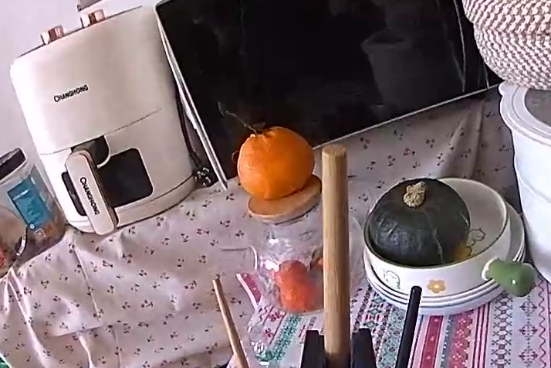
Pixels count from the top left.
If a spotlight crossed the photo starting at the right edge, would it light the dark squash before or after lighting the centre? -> before
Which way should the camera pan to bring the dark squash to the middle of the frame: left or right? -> right
